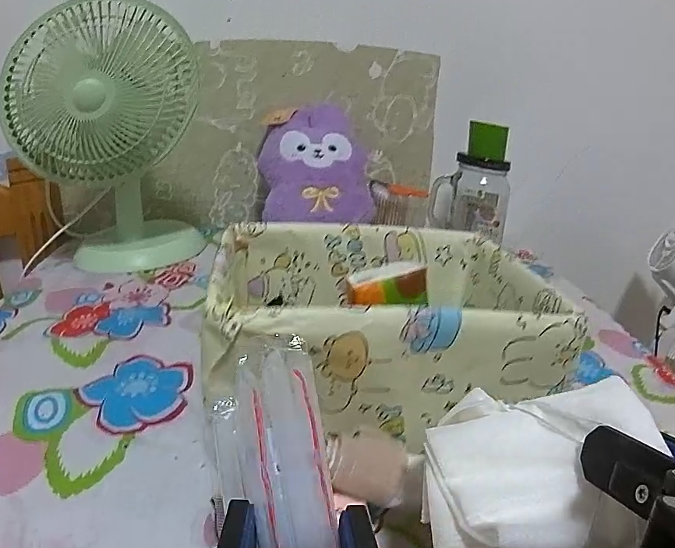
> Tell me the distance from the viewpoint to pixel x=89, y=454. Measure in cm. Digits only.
24.2
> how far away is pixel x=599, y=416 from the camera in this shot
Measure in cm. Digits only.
14.7
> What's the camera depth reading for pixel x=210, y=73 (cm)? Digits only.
64.1
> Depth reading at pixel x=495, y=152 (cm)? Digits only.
59.4
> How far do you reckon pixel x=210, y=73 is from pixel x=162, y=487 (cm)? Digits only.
59.1
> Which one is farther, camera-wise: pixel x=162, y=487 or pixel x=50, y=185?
pixel x=50, y=185
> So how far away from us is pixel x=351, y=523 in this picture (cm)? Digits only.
9.9
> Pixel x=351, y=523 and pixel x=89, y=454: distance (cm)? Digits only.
21.3
